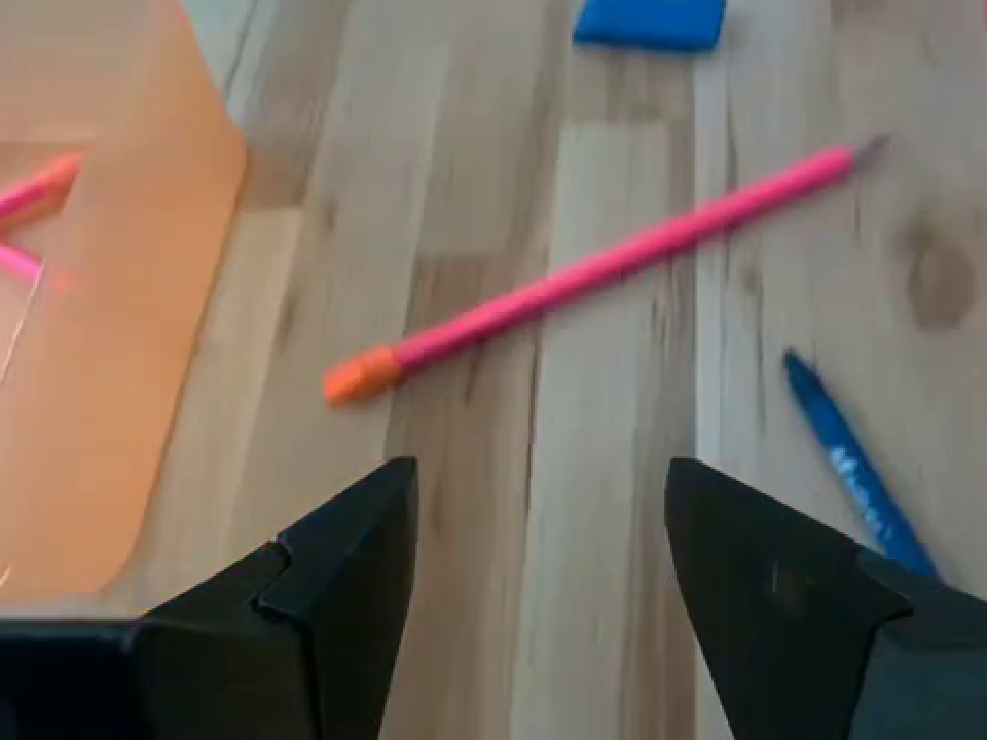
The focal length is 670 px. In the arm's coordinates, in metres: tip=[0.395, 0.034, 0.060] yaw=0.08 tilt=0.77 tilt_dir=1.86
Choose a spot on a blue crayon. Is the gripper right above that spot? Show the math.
Blue crayon: pixel (848, 459)
Going straight down, the gripper lands at: (587, 553)
Gap right in the picture ~ 0.066 m
Gap up in the picture ~ 0.019 m
Picture right, in the arm's axes = (cos(yaw), sin(yaw)) = (cos(0.08), sin(0.08)) = (0.997, 0.080)
Picture up, in the arm's axes = (-sin(yaw), cos(yaw)) = (-0.080, 0.997)
Move = gap right * picture right + gap up * picture up = 0.066 * (0.997, 0.080) + 0.019 * (-0.080, 0.997) = (0.064, 0.024) m
New position = tip + move = (0.395, 0.034) + (0.064, 0.024) = (0.459, 0.058) m
Distance to move = sqrt(0.064**2 + 0.024**2) = 0.068 m
Lined up (within 0.02 m)? 0.068 >= 0.02, so no
